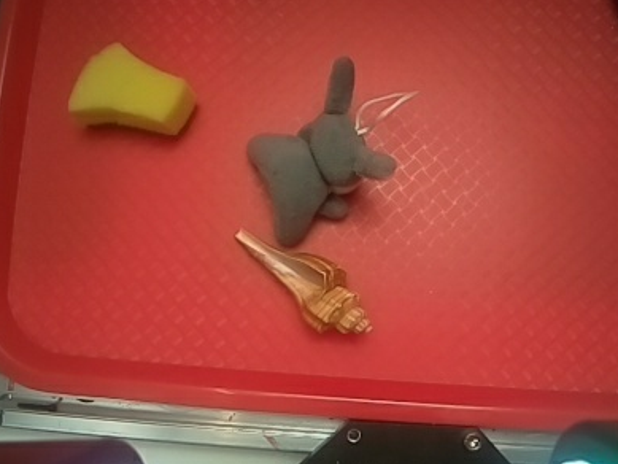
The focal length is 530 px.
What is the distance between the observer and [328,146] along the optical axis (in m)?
0.264

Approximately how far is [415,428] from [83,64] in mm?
280

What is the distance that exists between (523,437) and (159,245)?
0.227 meters

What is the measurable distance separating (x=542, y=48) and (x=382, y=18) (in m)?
0.094

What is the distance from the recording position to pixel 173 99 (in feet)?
0.930

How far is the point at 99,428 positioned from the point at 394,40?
0.276 m

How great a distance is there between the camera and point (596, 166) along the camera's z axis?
0.286 meters

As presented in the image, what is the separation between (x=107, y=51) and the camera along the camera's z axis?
0.289m

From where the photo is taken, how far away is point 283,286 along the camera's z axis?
289 millimetres

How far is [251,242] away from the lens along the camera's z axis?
0.288m

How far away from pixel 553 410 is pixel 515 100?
17.1cm

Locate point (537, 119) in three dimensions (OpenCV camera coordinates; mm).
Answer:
(129, -64, 292)

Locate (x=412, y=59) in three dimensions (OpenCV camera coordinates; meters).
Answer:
(0.059, -0.099, 0.303)

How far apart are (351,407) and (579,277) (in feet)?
0.470

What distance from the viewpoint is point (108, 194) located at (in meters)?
0.306

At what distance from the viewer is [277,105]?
0.306m

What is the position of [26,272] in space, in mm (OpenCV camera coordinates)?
(-163, 23, 302)

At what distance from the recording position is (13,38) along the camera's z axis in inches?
12.28
